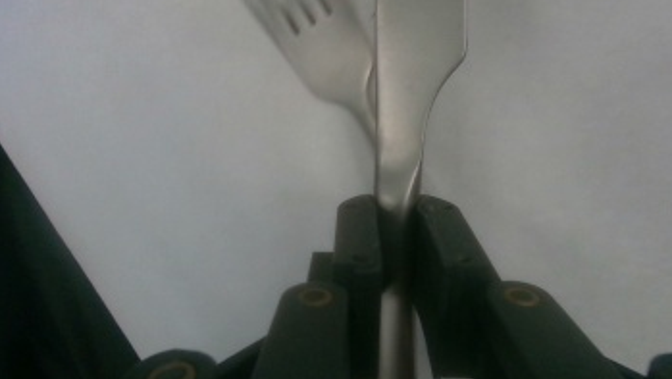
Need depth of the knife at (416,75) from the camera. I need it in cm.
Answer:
That's 8.3 cm.
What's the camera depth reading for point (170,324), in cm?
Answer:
It's 13.9 cm away.
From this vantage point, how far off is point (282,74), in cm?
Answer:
13.7 cm from the camera.
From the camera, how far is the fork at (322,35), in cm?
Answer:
About 13.6 cm from the camera.
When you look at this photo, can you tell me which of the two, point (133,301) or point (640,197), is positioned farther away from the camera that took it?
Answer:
Point (133,301), I'd say.
